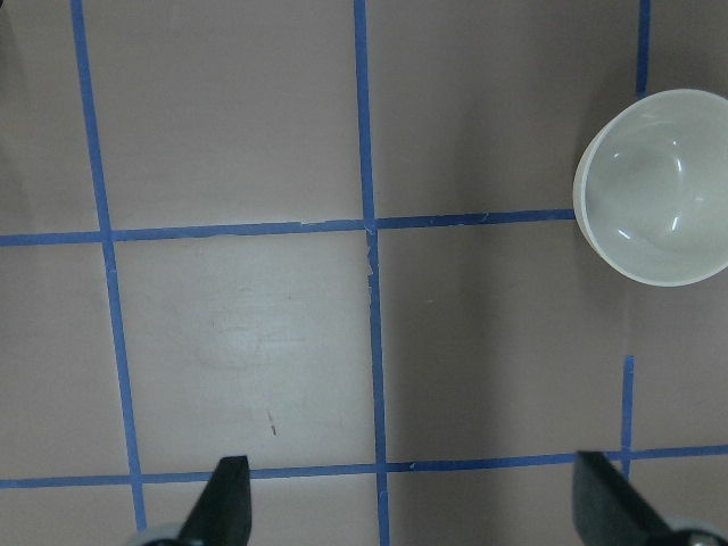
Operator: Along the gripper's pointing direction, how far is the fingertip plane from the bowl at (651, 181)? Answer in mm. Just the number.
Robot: 322
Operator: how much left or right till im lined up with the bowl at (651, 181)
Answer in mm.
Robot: right by 237
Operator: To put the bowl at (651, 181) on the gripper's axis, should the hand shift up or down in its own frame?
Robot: up
